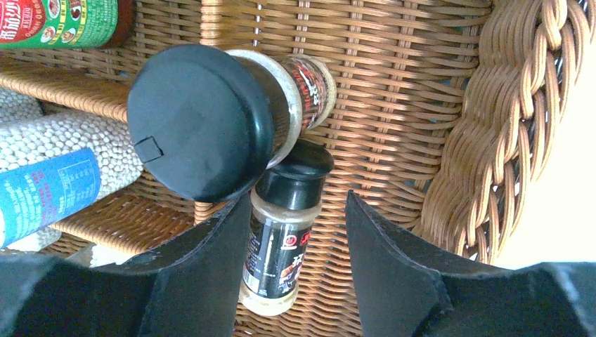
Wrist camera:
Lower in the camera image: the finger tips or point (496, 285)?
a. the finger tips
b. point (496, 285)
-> b.
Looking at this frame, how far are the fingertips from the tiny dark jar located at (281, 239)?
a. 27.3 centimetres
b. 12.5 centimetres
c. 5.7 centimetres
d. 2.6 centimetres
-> d.
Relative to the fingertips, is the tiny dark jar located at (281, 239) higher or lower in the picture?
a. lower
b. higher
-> a.
